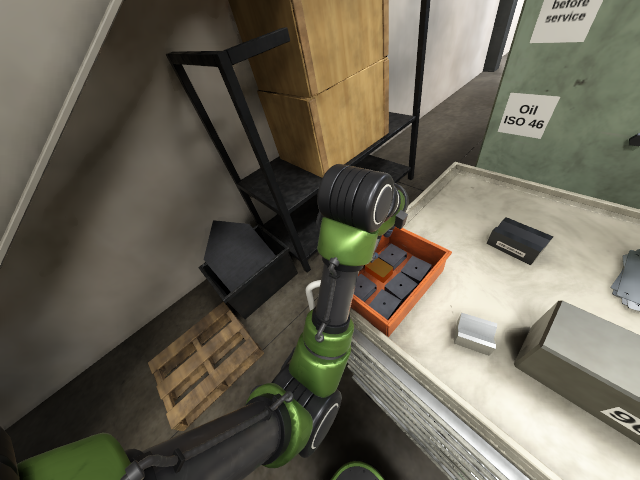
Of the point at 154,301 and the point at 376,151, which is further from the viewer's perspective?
the point at 376,151

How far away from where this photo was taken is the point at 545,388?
1.373ft

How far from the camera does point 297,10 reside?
1.11 m

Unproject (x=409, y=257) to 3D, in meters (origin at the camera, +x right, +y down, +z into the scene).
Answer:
(0.234, 0.046, 0.643)

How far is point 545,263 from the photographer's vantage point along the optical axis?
1.851 feet

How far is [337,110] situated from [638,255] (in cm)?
143.8

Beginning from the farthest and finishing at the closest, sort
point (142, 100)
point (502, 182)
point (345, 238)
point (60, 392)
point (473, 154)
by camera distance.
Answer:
point (473, 154)
point (60, 392)
point (142, 100)
point (502, 182)
point (345, 238)

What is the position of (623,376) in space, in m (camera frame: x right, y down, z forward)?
(0.403, 0.181, 0.327)

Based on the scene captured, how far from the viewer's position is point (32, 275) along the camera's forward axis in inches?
55.12

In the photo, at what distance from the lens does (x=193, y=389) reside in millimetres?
1477

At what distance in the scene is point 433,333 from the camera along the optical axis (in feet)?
1.68

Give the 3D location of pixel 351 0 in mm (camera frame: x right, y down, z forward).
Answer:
(163, -1239, 1272)

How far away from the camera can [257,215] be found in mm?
2190

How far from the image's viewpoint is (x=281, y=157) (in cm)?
203.3

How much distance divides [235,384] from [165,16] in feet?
7.00

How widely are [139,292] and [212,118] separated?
1389mm

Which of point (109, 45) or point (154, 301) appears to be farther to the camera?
point (154, 301)

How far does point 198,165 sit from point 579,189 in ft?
6.45

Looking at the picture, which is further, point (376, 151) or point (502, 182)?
point (376, 151)

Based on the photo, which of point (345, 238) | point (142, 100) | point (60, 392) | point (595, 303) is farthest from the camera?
point (60, 392)

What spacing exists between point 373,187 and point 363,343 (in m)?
0.43

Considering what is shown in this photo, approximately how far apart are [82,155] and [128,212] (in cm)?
38.2

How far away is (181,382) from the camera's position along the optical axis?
1.53 meters
